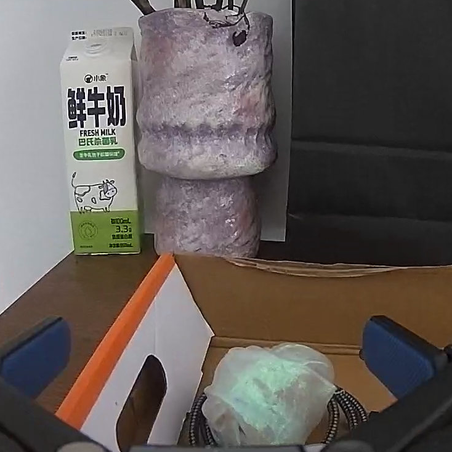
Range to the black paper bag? The depth is 338 mm.
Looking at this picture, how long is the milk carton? That's around 224 mm.
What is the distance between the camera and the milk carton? I'd estimate 408 mm.
